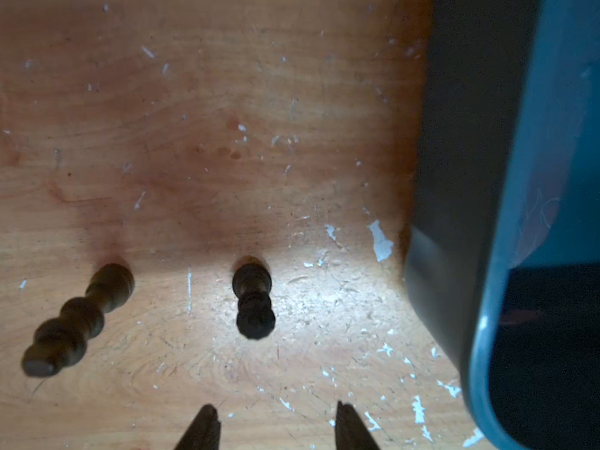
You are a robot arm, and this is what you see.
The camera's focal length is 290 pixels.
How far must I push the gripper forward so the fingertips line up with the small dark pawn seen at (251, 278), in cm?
4.7 cm

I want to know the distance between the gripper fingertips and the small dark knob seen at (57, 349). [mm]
69 mm

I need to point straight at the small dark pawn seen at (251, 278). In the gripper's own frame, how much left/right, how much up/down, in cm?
left: 0.9 cm, up: 2.1 cm

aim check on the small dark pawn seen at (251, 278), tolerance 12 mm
nope

